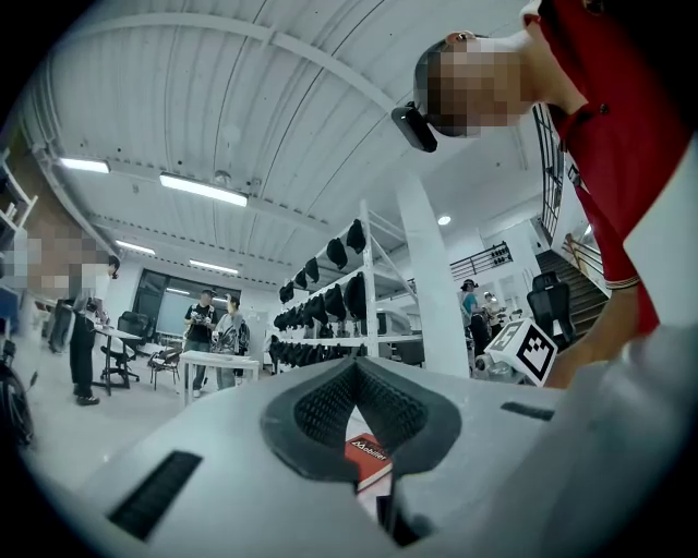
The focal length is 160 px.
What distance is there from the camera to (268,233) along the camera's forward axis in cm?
303.0

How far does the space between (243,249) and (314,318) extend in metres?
3.15

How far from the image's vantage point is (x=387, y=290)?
1.50 meters

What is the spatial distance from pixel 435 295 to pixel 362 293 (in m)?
0.56

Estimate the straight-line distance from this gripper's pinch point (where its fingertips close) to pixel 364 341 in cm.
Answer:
82.3

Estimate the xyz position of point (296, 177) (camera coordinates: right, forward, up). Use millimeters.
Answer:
(-716, 1926, 1333)

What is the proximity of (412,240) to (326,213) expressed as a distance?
1733mm

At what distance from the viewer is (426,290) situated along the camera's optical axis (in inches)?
45.25

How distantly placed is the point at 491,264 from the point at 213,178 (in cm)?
821.8

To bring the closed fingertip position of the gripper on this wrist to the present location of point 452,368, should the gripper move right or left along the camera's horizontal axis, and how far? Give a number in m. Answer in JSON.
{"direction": "right", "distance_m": 0.658}

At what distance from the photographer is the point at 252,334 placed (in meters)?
4.38

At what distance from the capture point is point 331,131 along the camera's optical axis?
1.41 meters

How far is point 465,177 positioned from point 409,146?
1172 mm

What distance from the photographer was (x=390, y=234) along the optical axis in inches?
55.46

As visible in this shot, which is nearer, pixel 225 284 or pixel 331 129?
pixel 331 129

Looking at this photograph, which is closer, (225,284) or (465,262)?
(225,284)

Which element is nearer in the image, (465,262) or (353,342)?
(353,342)

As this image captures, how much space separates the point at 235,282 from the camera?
464.2 centimetres

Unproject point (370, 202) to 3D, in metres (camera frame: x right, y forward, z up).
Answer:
(0.307, 2.397, 1.164)

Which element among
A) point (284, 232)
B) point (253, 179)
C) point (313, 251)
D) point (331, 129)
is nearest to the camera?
point (331, 129)

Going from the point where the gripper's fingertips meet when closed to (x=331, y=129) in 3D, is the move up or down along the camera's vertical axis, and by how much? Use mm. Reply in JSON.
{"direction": "up", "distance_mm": 1621}

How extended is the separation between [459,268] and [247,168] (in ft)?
23.87

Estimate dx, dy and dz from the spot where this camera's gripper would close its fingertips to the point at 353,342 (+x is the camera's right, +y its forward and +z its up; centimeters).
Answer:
(1.3, 82.7, -33.4)

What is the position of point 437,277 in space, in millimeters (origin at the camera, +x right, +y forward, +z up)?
(648, 1138, 2)

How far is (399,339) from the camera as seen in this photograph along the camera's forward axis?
100.8 cm

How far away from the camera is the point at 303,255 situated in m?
3.88

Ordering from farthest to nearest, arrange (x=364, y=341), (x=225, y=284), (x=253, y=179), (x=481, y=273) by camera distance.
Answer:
(x=481, y=273) → (x=225, y=284) → (x=253, y=179) → (x=364, y=341)
